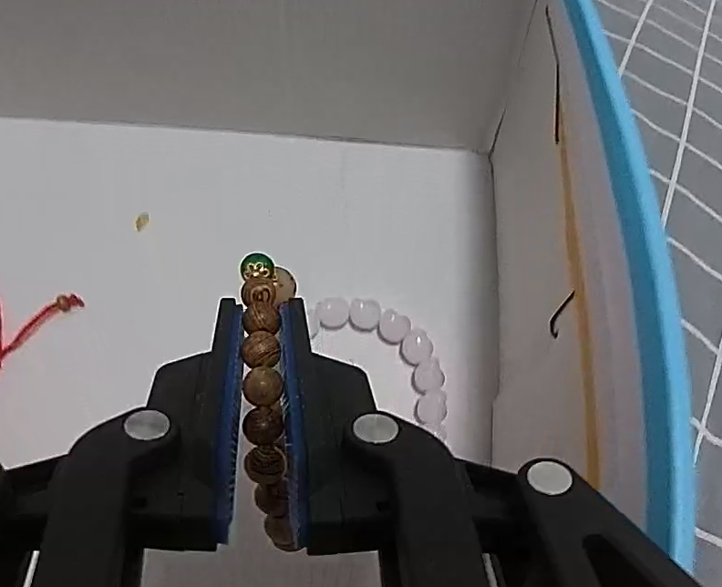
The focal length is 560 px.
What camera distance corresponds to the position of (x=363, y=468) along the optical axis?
0.079m

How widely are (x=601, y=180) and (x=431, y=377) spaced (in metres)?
0.107

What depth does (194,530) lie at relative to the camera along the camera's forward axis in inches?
2.70

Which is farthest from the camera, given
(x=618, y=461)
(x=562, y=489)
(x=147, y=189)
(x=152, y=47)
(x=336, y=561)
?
(x=147, y=189)

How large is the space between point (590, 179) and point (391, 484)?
92mm

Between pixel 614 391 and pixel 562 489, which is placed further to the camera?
pixel 614 391

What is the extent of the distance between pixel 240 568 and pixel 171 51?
0.672 feet

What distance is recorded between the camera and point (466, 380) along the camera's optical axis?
21.0 centimetres

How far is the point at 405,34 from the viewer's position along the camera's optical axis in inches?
7.70

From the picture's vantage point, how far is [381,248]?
23.2 cm

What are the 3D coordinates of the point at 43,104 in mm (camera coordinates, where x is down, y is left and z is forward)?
(-92, 161, 240)

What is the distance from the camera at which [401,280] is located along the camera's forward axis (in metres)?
0.227

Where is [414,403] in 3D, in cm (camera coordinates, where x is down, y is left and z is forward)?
(4.1, -2.0, 20.5)

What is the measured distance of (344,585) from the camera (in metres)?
0.177

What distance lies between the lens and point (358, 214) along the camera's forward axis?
9.41 inches

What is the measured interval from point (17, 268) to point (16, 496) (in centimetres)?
18.7

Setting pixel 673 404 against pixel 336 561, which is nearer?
pixel 673 404

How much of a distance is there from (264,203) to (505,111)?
112mm

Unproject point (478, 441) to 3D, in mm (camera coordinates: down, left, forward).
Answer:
(55, -44, 199)

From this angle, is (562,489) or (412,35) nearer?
(562,489)

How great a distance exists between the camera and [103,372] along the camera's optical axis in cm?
20.2

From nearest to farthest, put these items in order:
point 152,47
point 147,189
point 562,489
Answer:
point 562,489, point 152,47, point 147,189

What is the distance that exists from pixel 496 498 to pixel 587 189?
85mm
